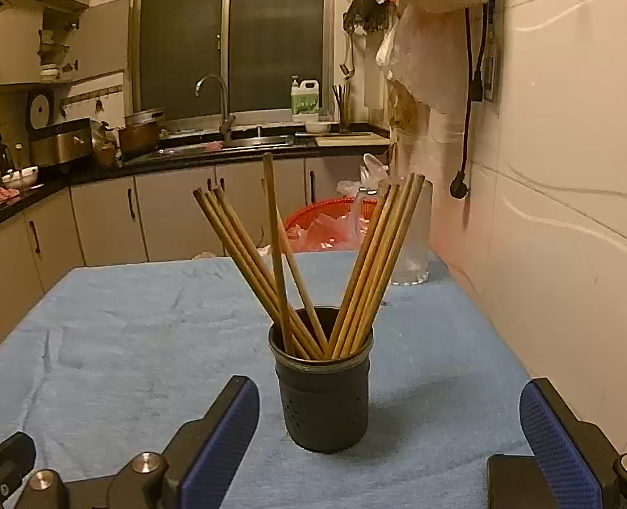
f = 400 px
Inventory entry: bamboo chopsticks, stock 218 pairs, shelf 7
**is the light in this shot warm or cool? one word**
Warm

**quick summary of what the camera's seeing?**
A kitchen with a cup of wooden chopsticks standing on a cloth-covered table, gripper jaws at the bottom edge, and a sink and counter in the background.

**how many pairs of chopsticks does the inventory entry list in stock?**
The entry lists 218 pairs in stock.

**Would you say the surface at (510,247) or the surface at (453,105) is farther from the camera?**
surface at (453,105)

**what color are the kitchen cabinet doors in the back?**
cream / beige

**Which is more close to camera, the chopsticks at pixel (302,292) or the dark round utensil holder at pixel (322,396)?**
dark round utensil holder

